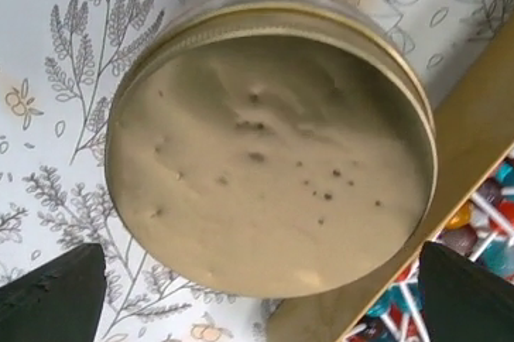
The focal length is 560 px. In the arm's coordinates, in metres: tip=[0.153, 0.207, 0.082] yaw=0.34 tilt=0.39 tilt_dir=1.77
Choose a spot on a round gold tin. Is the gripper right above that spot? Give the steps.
Round gold tin: pixel (271, 160)
Going straight down, the gripper lands at: (261, 251)
Offset right in the image ≈ 0.002 m
Offset up in the image ≈ 0.029 m
Image right, in the arm's axes = (cos(yaw), sin(yaw)) = (cos(0.34), sin(0.34)) = (0.943, 0.333)
Image up, in the arm's axes = (-sin(yaw), cos(yaw)) = (-0.333, 0.943)
Move = offset right · image right + offset up · image up = 0.002 · (0.943, 0.333) + 0.029 · (-0.333, 0.943) = (-0.008, 0.028) m
New position = tip + move = (0.153, 0.207) + (-0.008, 0.028) = (0.145, 0.235) m
Distance to move = √((-0.008)² + 0.028²) = 0.029 m
Lined up (within 0.02 m)? 0.029 ≥ 0.02, so no
